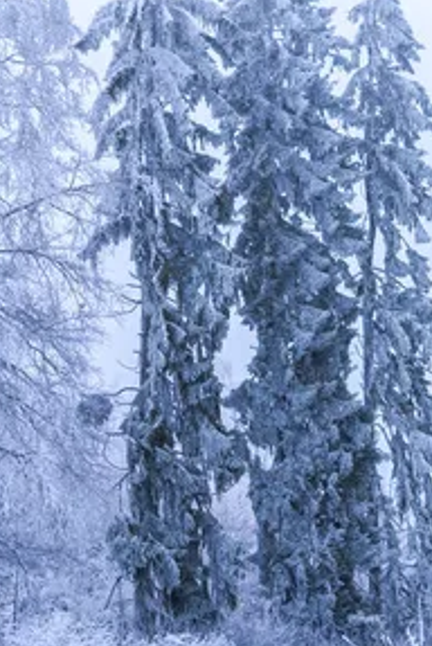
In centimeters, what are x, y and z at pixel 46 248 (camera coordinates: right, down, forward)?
(-286, -126, 1693)

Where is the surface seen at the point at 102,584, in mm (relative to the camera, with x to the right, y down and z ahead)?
(-2577, 5863, 23583)

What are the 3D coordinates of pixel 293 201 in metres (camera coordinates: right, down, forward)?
(1.65, -2.59, 21.29)

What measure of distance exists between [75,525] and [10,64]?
784cm

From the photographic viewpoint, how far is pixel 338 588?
815 inches

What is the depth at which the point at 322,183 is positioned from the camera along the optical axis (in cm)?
2067

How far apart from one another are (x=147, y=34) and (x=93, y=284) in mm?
5043

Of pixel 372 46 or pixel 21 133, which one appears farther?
pixel 372 46

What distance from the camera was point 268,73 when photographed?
21.1 m

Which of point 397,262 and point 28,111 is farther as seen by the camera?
point 397,262

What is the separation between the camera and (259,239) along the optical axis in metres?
21.4

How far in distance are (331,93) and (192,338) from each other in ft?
23.3

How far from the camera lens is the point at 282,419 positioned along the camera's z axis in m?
20.6

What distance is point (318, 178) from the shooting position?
2074 cm

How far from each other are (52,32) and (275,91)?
5.82m

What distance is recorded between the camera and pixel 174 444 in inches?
740

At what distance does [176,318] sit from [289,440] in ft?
12.4

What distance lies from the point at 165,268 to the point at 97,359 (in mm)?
2072

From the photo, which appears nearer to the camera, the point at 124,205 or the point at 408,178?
the point at 124,205

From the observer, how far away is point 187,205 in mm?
18684

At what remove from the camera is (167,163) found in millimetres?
18535
